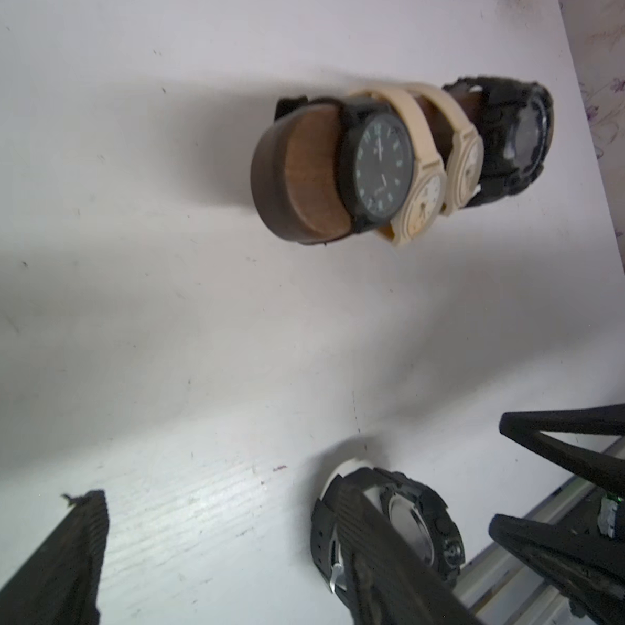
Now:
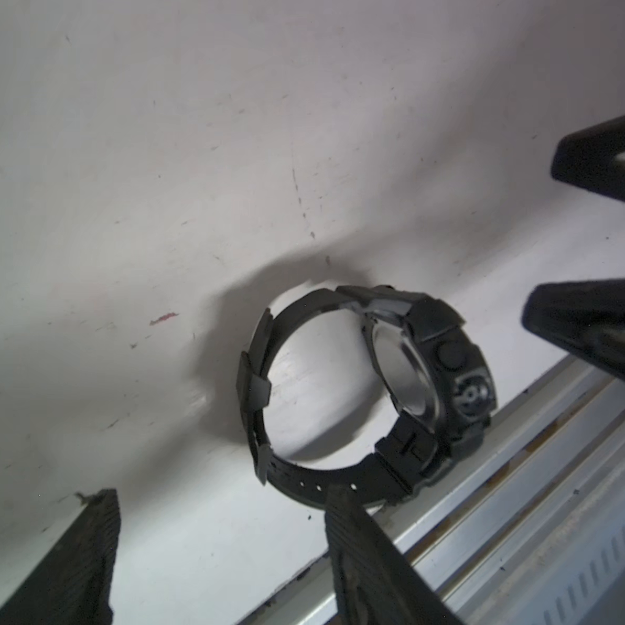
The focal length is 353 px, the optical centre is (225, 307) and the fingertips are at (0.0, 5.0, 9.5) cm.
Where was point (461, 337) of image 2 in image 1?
[446, 516]
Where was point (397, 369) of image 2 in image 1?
[408, 528]
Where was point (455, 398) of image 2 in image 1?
[444, 552]
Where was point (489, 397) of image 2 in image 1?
[461, 555]
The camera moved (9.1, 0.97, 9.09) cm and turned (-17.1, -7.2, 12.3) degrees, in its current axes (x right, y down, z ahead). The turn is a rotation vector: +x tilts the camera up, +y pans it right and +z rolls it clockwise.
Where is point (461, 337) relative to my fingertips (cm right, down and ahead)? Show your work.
In image 1: (446, 516)
Lens distortion: small
Without the rotation = (446, 516) rotated by (17.1, 7.2, -12.3) degrees = (514, 352)
Shift in x = 514 - 461 = 53 px
Pixels from centre = 514 - 225 = 289 px
Depth = (focal length * move right - pixels from centre * move ahead) / shift = (353 * 9.1 - 289 * 9.09) / 53 = (3212.3 - 2627.01) / 53 = 585.29 / 53 = 11.0 cm
Right of the camera = (x - centre x) * depth / focal length = (461 - 225) * 11.0 / 353 = 7.4 cm
Down from the camera = (y - centre y) * depth / focal length = (337 - 307) * 11.0 / 353 = 0.9 cm
From the fingertips = (right, down, depth) - fingertips = (7.4, 0.9, 11.0) - (0.0, 5.0, 9.5) = (7.4, -4.1, 1.5) cm
Is that point where the fingertips would close? no
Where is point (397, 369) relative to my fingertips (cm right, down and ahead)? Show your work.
In image 1: (408, 528)
Lens distortion: small
Without the rotation = (408, 528) rotated by (17.1, 7.2, -12.3) degrees = (474, 368)
Shift in x = 474 - 397 = 77 px
Pixels from centre = 474 - 225 = 249 px
Depth = (focal length * move right - pixels from centre * move ahead) / shift = (353 * 9.1 - 249 * 9.09) / 77 = (3212.3 - 2263.41) / 77 = 948.89 / 77 = 12.3 cm
Right of the camera ~ 6.0 cm
Down from the camera ~ 2.0 cm
From the fingertips = (right, down, depth) - fingertips = (6.0, 2.0, 12.3) - (0.0, 5.0, 9.5) = (6.0, -3.0, 2.8) cm
Is that point where the fingertips would close? no
